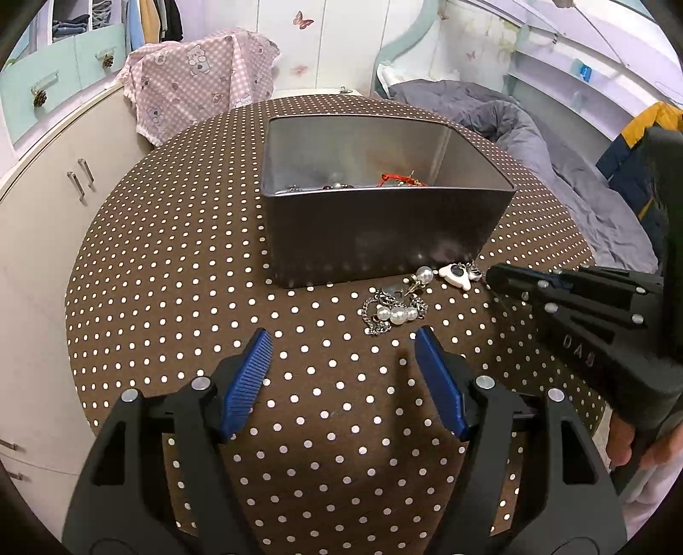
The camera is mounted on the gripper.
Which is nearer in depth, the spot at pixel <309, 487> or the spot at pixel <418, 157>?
the spot at pixel <309, 487>
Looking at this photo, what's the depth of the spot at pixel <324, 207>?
11.1 cm
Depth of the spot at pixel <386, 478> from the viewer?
9.1 cm
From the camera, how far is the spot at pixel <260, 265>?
16.0 cm
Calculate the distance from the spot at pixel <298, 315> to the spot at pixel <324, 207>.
6.3 cm
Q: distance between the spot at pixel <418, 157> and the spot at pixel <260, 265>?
15.2 cm
